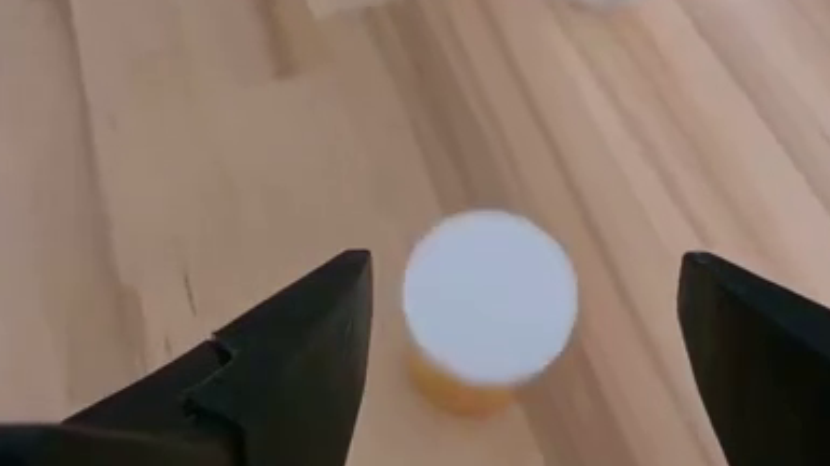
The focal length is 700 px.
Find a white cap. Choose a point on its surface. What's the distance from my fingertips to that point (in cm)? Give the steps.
Where the fingertips would meet: at (538, 279), depth ≈ 10.9 cm
White cap: at (490, 294), depth ≈ 17.7 cm
Ahead = object depth - fingertip depth = 17.7 - 10.9 = 6.8 cm
Right of the fingertips ≈ -0.6 cm
Down from the fingertips ≈ 1.6 cm
Distance = √(ahead² + right² + down²) = √(6.8² + (-0.6)² + 1.6²) = 7.0 cm
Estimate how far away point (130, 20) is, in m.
0.288
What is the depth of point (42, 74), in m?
0.271
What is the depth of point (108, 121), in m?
0.264
